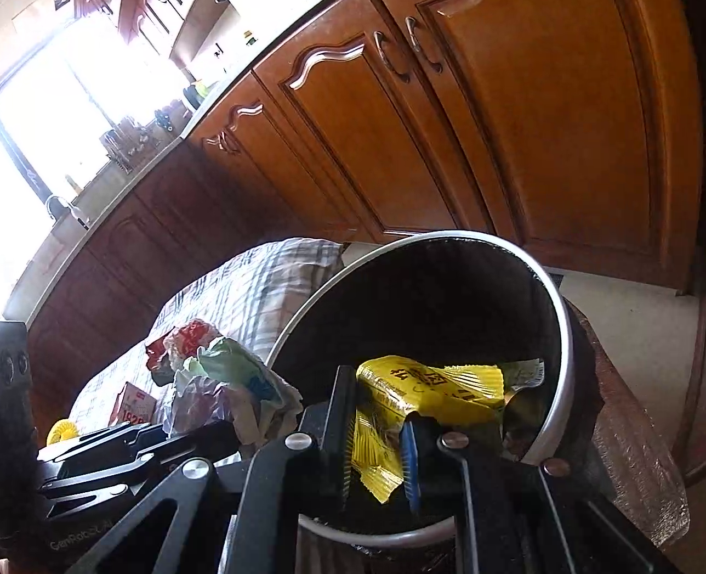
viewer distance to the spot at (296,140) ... 36.0 inches.
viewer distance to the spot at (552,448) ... 4.2 inches.
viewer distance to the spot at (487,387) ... 4.1 inches.
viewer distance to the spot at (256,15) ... 35.4 inches.
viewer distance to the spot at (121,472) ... 3.8 inches.
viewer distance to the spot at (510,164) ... 21.8 inches.
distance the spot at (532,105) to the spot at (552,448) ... 20.5 inches.
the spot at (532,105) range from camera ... 16.8 inches.
